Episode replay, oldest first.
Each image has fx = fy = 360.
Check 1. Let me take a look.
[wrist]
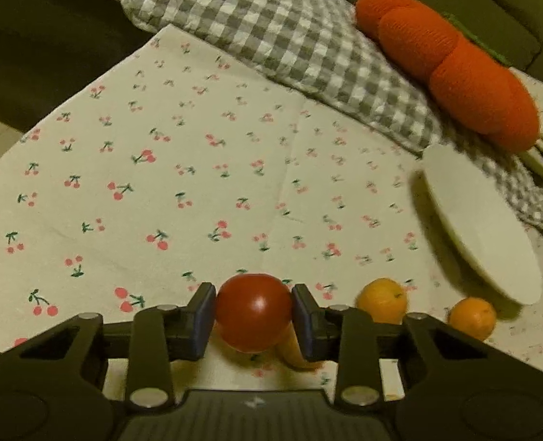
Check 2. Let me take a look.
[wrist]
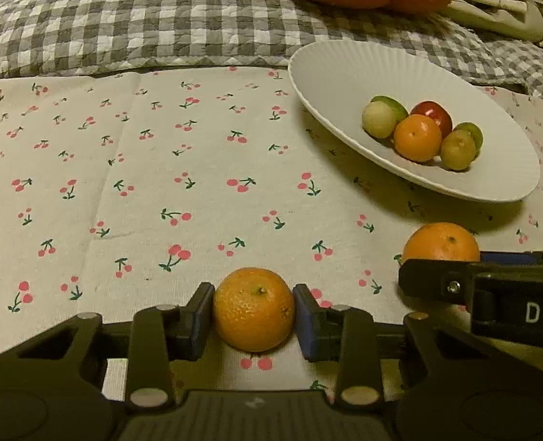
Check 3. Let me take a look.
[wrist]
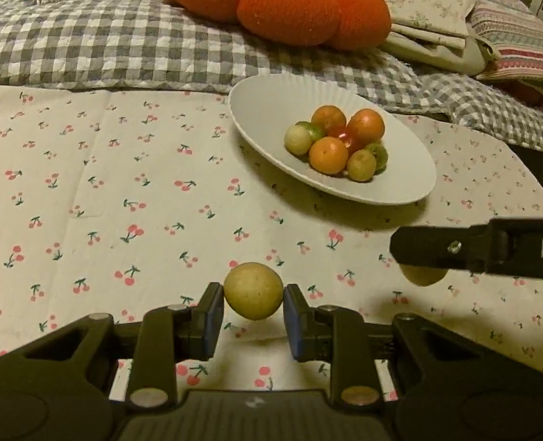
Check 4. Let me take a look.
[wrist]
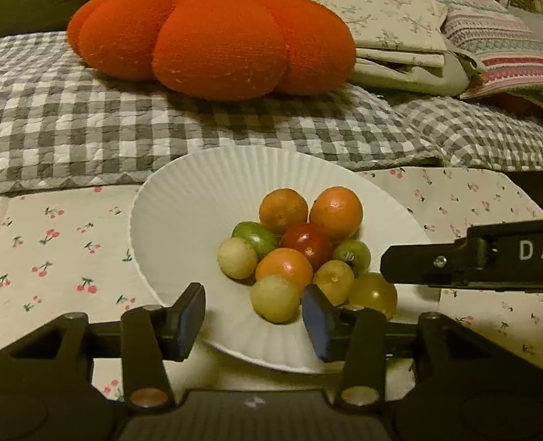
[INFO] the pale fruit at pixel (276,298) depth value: 0.190 metres.
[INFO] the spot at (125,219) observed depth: 0.264 metres.
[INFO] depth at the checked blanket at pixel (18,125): 0.260 metres.
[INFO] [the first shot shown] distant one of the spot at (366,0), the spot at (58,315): The spot at (366,0).
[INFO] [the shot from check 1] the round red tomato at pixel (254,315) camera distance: 0.146 metres.
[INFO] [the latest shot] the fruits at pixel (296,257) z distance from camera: 0.213 metres.
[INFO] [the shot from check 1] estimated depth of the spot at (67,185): 0.195 metres.
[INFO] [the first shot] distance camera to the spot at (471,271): 0.321 metres.
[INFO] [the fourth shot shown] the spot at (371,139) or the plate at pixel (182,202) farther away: The spot at (371,139).
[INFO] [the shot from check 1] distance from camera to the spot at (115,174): 0.217 metres.
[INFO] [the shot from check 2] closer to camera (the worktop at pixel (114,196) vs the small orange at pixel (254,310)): The small orange.
